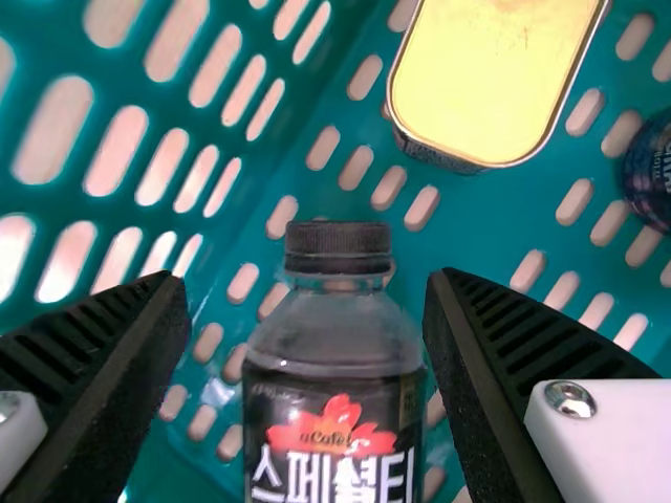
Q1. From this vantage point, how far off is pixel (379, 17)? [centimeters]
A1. Roughly 18.1 centimetres

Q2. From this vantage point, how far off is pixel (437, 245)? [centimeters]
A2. Roughly 18.8 centimetres

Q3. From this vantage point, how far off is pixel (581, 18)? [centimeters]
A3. Roughly 13.1 centimetres

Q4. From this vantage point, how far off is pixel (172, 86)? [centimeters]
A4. Roughly 10.9 centimetres

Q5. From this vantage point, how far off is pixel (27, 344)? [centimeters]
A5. Roughly 8.3 centimetres

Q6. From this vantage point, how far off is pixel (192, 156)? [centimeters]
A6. Roughly 13.2 centimetres

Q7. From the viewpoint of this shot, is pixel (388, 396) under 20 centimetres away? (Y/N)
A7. Y

